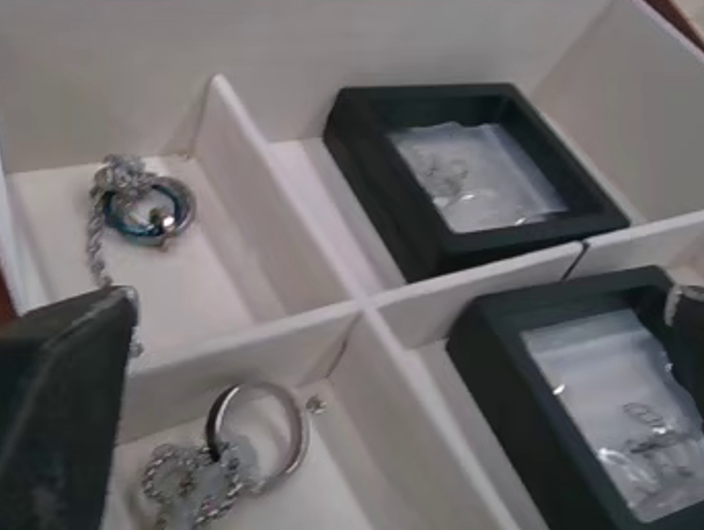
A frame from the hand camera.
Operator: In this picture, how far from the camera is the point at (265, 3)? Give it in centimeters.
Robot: 20.1cm
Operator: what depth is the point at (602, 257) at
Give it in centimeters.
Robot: 22.7cm
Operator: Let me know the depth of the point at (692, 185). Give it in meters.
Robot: 0.256m
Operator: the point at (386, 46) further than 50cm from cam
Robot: no
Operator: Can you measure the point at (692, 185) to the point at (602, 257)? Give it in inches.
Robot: 2.1in
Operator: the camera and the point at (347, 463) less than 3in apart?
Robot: no
